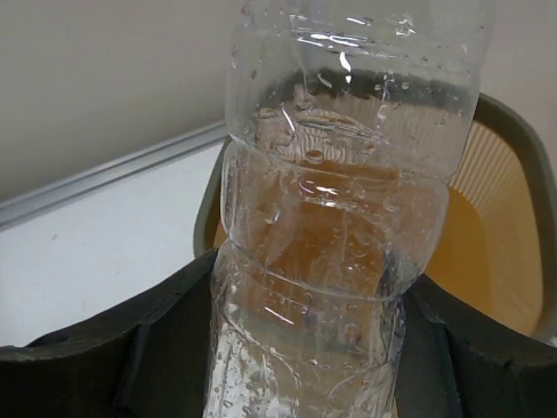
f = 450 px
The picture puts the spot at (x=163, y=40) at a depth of 0.676 metres.
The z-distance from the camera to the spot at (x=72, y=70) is 0.646 metres.
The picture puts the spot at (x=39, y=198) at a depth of 0.727 metres.
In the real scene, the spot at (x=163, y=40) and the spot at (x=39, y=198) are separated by 0.311 metres, point to point.
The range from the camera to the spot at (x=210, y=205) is 0.309 metres.
